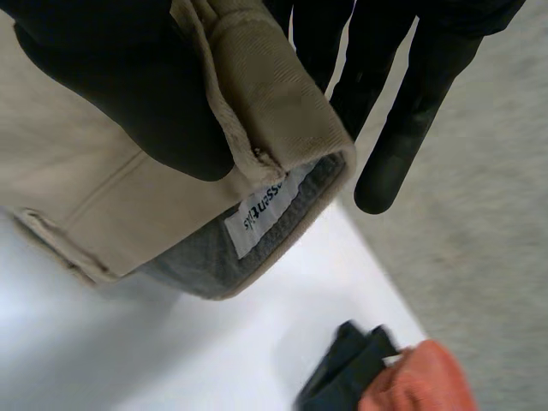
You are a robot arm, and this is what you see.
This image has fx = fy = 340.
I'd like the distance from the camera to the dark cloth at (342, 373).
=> 338 mm
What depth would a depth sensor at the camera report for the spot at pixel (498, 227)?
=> 580 mm
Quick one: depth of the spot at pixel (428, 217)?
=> 640 mm
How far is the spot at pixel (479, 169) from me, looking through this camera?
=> 583 mm
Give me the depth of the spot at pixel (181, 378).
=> 284 mm
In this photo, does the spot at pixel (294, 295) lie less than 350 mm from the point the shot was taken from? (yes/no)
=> no
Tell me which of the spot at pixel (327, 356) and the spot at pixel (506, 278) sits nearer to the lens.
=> the spot at pixel (327, 356)
